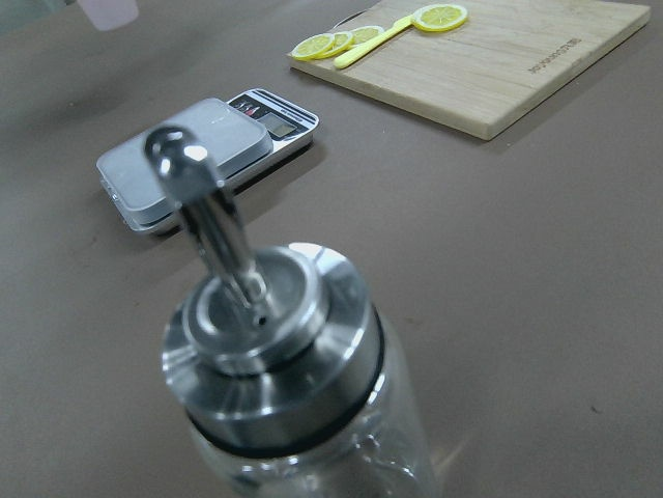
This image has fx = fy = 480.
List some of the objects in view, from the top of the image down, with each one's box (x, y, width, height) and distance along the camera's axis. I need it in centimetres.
1. wooden cutting board: [290, 0, 360, 140], 45.2 cm
2. lemon slice: [411, 4, 57, 27], 55.5 cm
3. yellow knife: [334, 15, 77, 55], 54.1 cm
4. lemon slice: [351, 26, 33, 22], 58.4 cm
5. lemon slice: [314, 31, 39, 28], 57.9 cm
6. lemon slice: [291, 33, 44, 27], 59.0 cm
7. digital pocket scale: [96, 88, 223, 145], 44.8 cm
8. glass bottle: [145, 127, 293, 371], 10.1 cm

